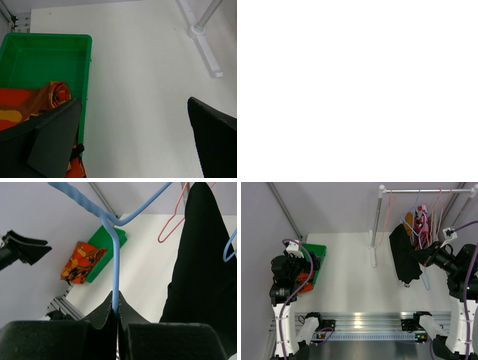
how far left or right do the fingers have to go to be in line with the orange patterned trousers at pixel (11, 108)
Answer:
27.4 cm to the left
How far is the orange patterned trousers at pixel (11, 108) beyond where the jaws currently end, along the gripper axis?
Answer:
12.8 cm
